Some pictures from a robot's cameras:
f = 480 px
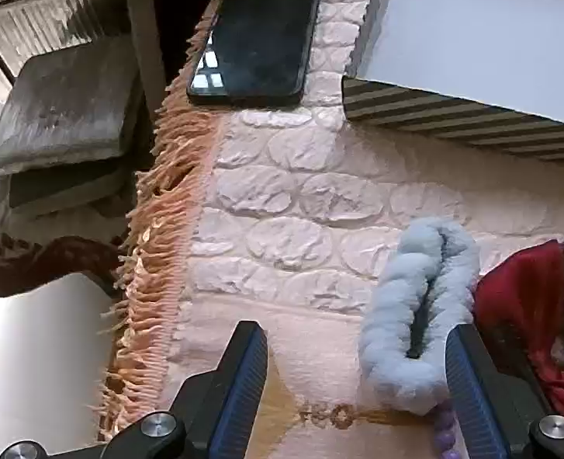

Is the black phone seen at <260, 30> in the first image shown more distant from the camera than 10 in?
yes
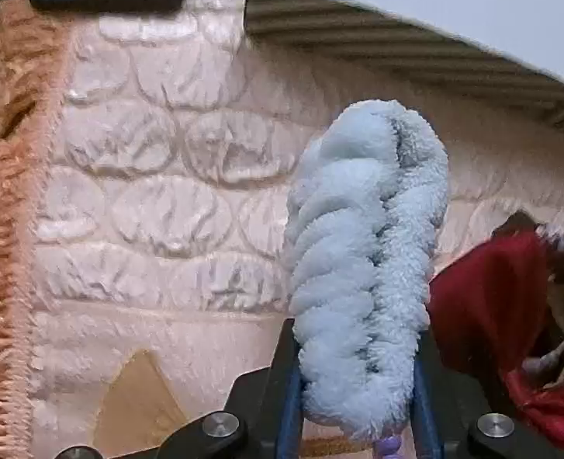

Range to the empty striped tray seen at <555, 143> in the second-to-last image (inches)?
about 8.7 in
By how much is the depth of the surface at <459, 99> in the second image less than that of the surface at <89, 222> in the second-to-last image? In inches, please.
21.4 in
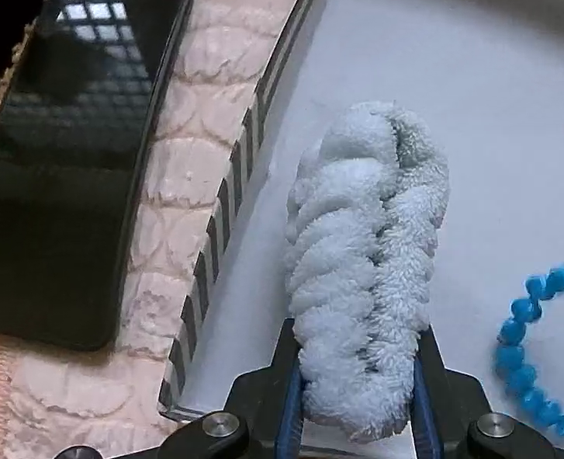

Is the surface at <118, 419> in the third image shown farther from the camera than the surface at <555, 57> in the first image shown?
no
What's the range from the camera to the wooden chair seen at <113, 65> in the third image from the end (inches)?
about 28.6 in
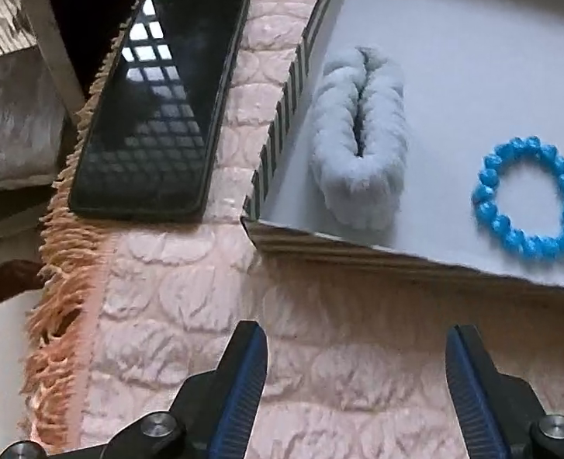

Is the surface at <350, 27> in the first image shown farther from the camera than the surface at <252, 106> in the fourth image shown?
yes
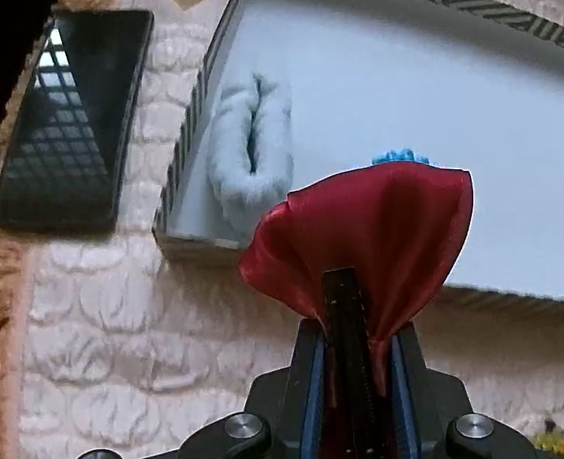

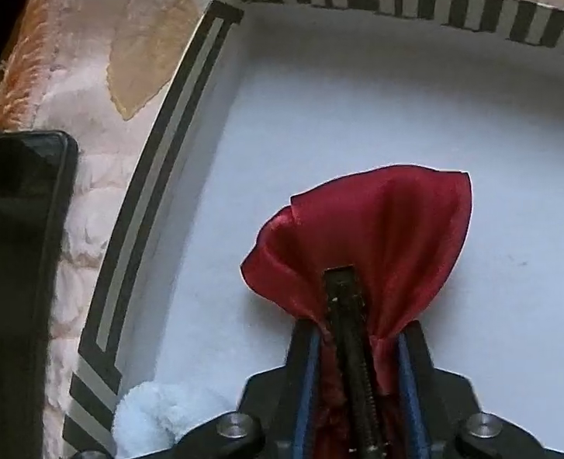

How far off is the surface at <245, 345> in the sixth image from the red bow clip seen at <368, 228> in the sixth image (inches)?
about 2.1 in
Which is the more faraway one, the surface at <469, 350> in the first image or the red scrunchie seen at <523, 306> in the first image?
the red scrunchie seen at <523, 306> in the first image
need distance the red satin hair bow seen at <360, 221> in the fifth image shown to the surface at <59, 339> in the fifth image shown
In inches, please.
about 6.7 in
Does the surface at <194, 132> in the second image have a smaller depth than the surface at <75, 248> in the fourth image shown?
yes
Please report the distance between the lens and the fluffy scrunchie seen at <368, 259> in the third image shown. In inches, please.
about 4.3 in
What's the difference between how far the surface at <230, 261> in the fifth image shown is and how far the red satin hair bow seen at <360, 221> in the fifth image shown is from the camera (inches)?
about 4.2 in
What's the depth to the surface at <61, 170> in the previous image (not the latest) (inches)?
about 9.5 in
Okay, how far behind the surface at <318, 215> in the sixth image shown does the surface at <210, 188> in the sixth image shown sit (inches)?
about 1.3 in
